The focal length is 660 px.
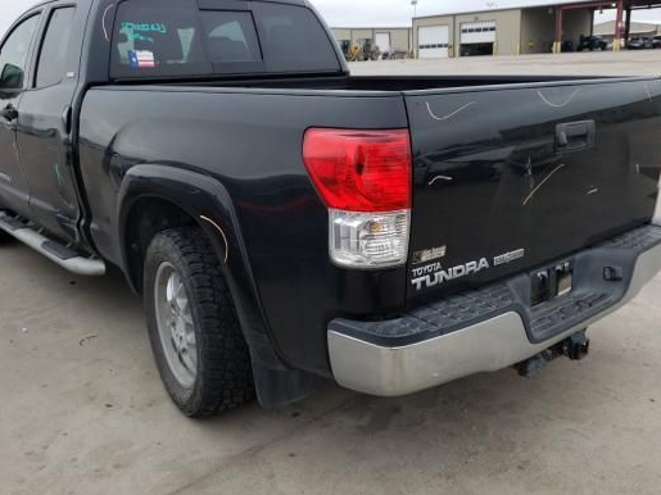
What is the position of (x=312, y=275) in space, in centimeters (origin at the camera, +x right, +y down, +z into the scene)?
(-6, 9, 216)

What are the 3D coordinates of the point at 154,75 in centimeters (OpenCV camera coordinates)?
(-100, -98, 371)

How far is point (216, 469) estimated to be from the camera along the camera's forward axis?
270cm

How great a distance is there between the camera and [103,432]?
9.74 ft

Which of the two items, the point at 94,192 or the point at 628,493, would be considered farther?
the point at 94,192

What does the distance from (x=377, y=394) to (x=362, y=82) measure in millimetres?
3009

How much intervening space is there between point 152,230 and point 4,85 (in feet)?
7.37

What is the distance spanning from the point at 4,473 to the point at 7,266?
298 cm

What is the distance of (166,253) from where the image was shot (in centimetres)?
288

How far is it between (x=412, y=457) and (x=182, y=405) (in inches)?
41.6

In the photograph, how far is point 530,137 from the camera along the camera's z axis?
2.39 meters

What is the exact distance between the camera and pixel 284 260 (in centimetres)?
223

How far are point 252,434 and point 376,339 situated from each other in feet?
3.78

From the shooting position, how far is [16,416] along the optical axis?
3115 millimetres

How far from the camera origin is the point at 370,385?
2128 mm

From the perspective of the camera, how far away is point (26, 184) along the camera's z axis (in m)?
4.30

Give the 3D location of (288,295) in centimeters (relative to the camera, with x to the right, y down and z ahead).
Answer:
(-15, 16, 226)

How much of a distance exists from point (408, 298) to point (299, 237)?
0.41 metres

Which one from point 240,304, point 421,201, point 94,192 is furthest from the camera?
point 94,192

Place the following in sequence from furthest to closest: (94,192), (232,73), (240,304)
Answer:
(232,73) > (94,192) > (240,304)

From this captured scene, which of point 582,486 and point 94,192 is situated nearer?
point 582,486

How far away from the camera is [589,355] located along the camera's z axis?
3.57m

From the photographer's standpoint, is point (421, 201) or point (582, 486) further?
point (582, 486)
